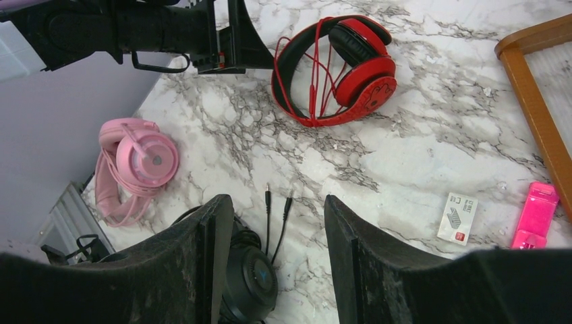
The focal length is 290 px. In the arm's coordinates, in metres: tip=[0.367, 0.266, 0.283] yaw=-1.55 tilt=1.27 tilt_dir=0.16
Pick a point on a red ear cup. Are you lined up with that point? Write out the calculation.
Red ear cup: pixel (378, 67)
Going straight down, the gripper lands at: (369, 245)
Error right in the picture ≈ 0.046 m
Error up in the picture ≈ 0.202 m
Picture right, in the arm's axes = (cos(yaw), sin(yaw)) = (cos(-1.55), sin(-1.55)) = (0.021, -1.000)
Picture up, in the arm's axes = (-sin(yaw), cos(yaw)) = (1.000, 0.021)
Move = error right · picture right + error up · picture up = 0.046 · (0.021, -1.000) + 0.202 · (1.000, 0.021) = (0.203, -0.042) m
Target = tip + move = (0.367, 0.266) + (0.203, -0.042) = (0.570, 0.224) m
Distance to move = √(0.203² + (-0.042)²) = 0.207 m
Lined up (within 0.02 m)? 0.207 ≥ 0.02, so no
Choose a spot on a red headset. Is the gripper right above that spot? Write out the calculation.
Red headset: pixel (358, 36)
Going straight down, the gripper lands at: (369, 245)
Error right in the picture ≈ 0.028 m (measured parallel to the ground, though from here the point appears left of the landing spot)
Error up in the picture ≈ 0.250 m
Picture right, in the arm's axes = (cos(yaw), sin(yaw)) = (cos(-1.55), sin(-1.55)) = (0.021, -1.000)
Picture up, in the arm's axes = (-sin(yaw), cos(yaw)) = (1.000, 0.021)
Move = error right · picture right + error up · picture up = 0.028 · (0.021, -1.000) + 0.250 · (1.000, 0.021) = (0.251, -0.023) m
Target = tip + move = (0.367, 0.266) + (0.251, -0.023) = (0.618, 0.243) m
Distance to move = √(0.251² + (-0.023)²) = 0.252 m
Lined up (within 0.02 m)? 0.252 ≥ 0.02, so no
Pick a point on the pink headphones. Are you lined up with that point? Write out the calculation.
Pink headphones: pixel (137, 160)
Going straight down, the gripper lands at: (369, 245)
Error right in the picture ≈ -0.349 m
Error up in the picture ≈ 0.144 m
Picture right, in the arm's axes = (cos(yaw), sin(yaw)) = (cos(-1.55), sin(-1.55)) = (0.021, -1.000)
Picture up, in the arm's axes = (-sin(yaw), cos(yaw)) = (1.000, 0.021)
Move = error right · picture right + error up · picture up = -0.349 · (0.021, -1.000) + 0.144 · (1.000, 0.021) = (0.137, 0.352) m
Target = tip + move = (0.367, 0.266) + (0.137, 0.352) = (0.504, 0.618) m
Distance to move = √(0.137² + 0.352²) = 0.378 m
Lined up (within 0.02 m)? 0.378 ≥ 0.02, so no
